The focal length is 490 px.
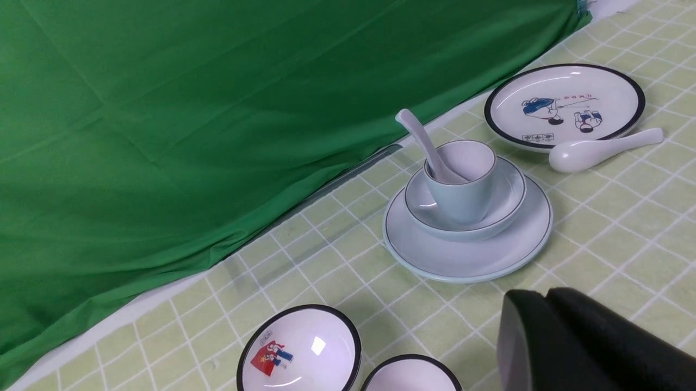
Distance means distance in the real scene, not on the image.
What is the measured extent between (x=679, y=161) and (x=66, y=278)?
713mm

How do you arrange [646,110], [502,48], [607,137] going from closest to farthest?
1. [607,137]
2. [646,110]
3. [502,48]

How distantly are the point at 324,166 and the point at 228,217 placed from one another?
0.475 ft

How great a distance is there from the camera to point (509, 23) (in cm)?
71.8

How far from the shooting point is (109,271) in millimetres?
597

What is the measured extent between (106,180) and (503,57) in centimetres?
57.2

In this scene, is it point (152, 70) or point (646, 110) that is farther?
point (646, 110)

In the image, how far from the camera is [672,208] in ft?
1.664

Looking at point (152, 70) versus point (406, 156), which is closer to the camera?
point (152, 70)

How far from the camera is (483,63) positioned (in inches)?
28.70

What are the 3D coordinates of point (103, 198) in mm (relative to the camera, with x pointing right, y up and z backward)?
(-277, 4, -555)

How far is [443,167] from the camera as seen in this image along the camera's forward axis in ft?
1.681

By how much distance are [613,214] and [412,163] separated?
0.815 ft

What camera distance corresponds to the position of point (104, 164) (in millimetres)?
538

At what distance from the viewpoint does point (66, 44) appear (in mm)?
471

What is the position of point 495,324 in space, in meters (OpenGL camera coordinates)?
(0.137, -0.116, -0.462)

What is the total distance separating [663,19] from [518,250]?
52.7 cm

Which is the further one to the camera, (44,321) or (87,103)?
(44,321)

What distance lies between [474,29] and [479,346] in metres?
0.451

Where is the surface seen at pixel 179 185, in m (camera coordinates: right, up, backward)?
(-0.203, 0.019, -0.589)

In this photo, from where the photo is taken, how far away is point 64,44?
0.470 m

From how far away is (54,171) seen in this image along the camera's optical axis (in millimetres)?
519

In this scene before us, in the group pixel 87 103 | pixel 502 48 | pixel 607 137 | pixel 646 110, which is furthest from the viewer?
pixel 502 48
